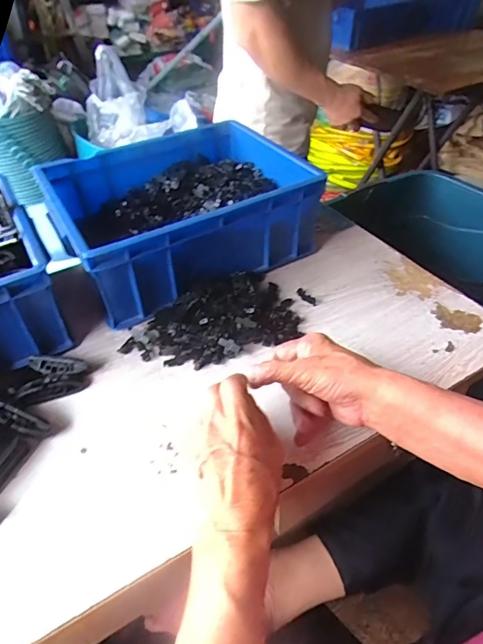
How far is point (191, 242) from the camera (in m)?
0.572
